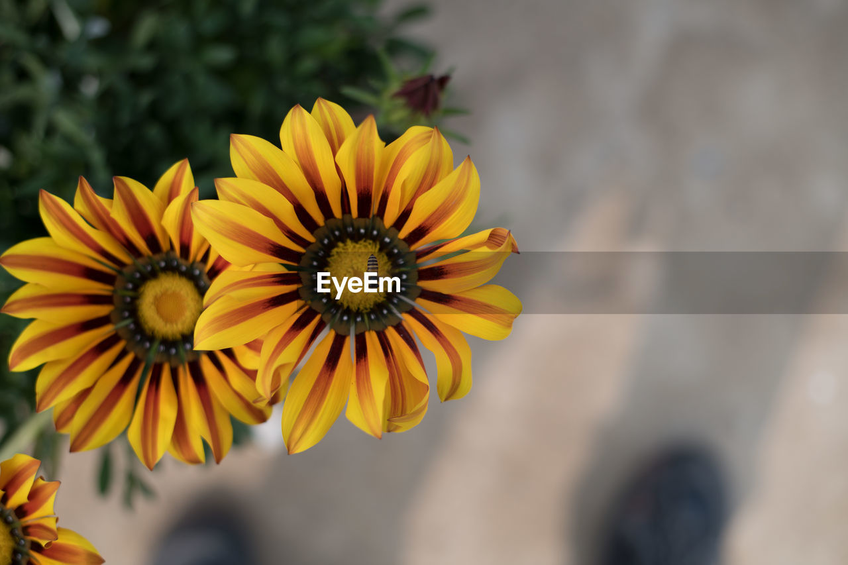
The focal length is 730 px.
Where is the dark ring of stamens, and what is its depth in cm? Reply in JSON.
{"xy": [396, 269], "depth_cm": 16.5}
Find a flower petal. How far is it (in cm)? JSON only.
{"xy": [317, 393], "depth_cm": 15.0}
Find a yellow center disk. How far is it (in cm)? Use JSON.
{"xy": [357, 267], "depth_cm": 16.6}
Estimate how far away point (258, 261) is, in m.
0.148
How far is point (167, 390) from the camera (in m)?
0.166
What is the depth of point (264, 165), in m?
0.146
